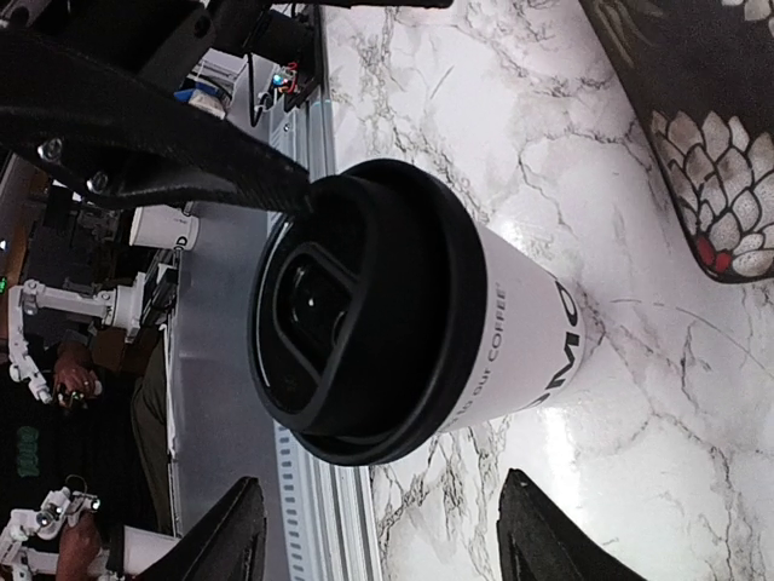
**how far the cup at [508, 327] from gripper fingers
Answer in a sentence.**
The separation between the fingertips and the cup at [508, 327] measures 54mm.

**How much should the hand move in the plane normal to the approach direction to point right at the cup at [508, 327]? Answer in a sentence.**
In the gripper's own frame, pointing the fingers straight at the cup at [508, 327] calls for a shift of 33mm right and 33mm up.

